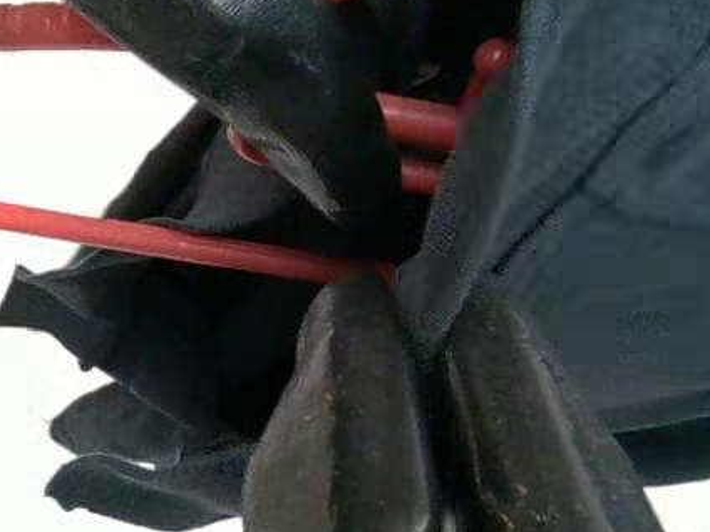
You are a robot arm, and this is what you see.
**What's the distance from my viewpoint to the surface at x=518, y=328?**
about 71 mm

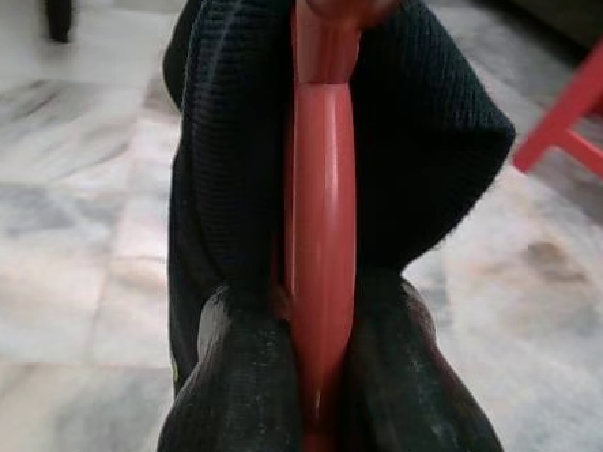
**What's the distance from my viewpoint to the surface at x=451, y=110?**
about 83 mm

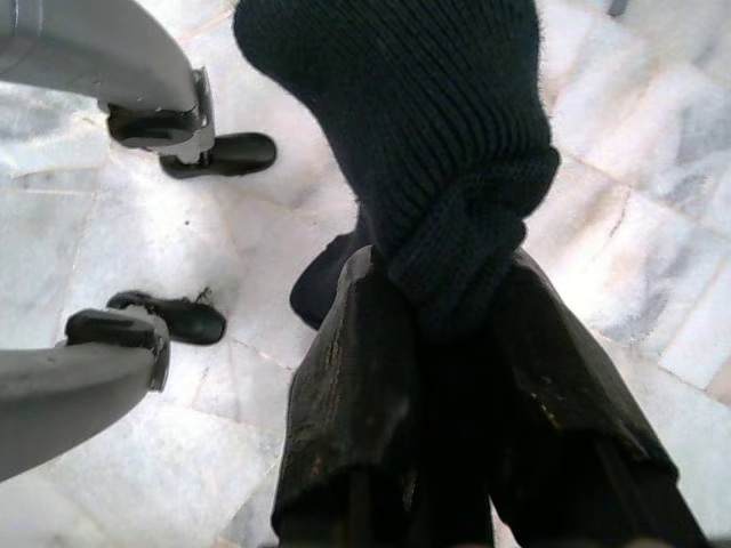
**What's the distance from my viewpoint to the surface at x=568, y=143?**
about 808 mm

